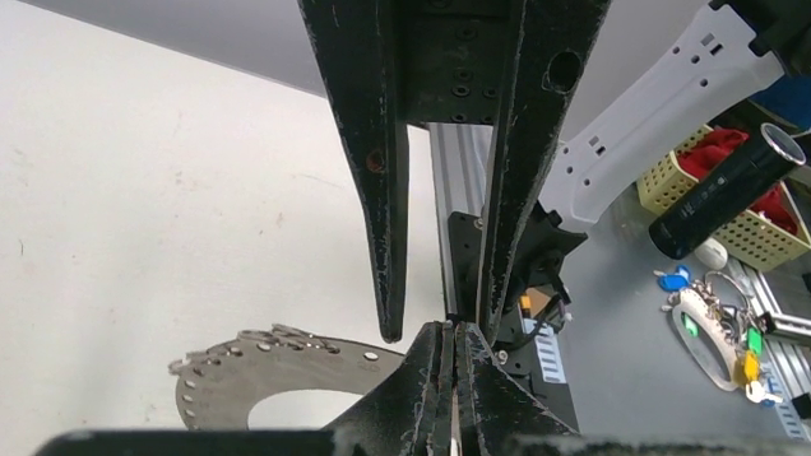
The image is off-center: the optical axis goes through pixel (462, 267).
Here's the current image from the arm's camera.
> The camera defines the axes x right, y forward, z up. What's the position of the black cylinder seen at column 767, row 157 relative to it in millimetres?
[371, 666, 134]
> Estimate where the green tag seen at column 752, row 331 is relative to the camera in 3D, returning x, y, z in millimetres with axes x right, y forward, z up.
[406, 764, -89]
